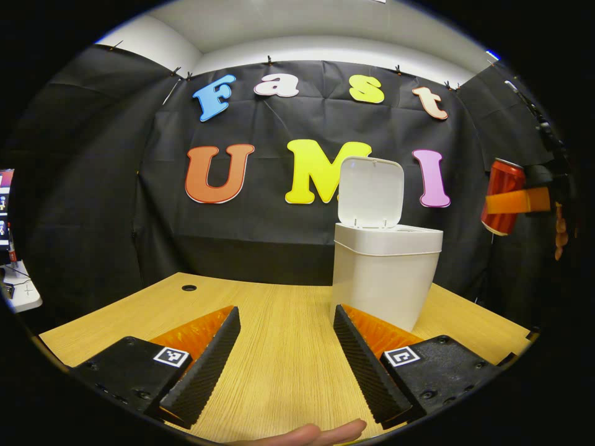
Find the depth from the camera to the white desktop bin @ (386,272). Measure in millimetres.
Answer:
290
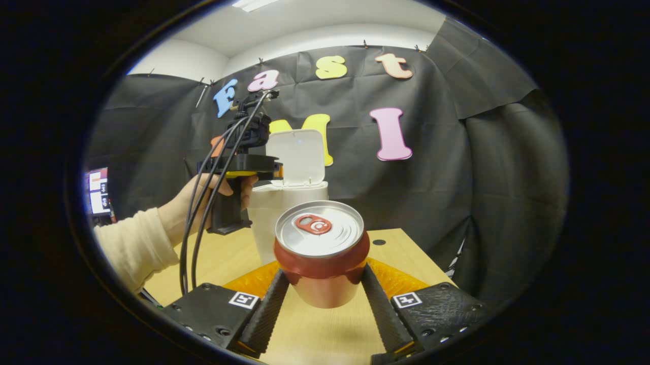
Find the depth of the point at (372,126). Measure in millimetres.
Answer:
677
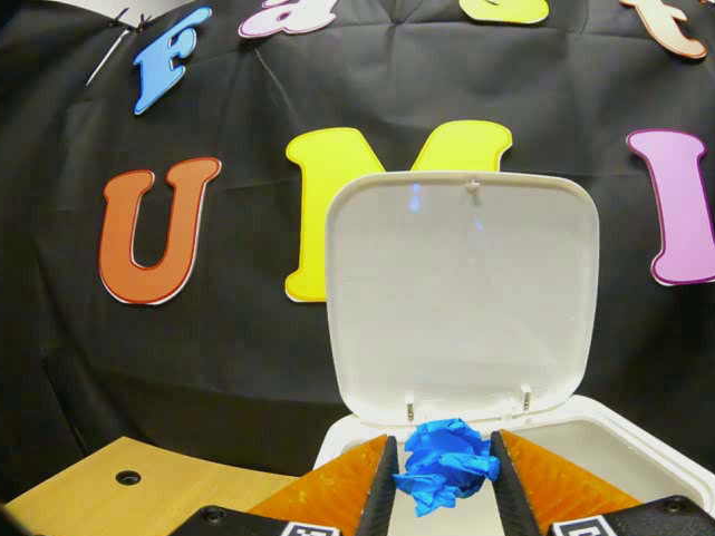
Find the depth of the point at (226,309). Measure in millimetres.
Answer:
531
